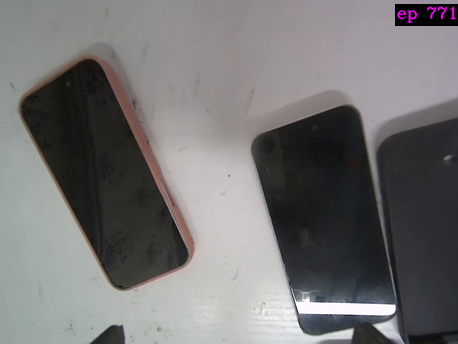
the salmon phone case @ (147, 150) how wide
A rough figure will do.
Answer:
0.08 m
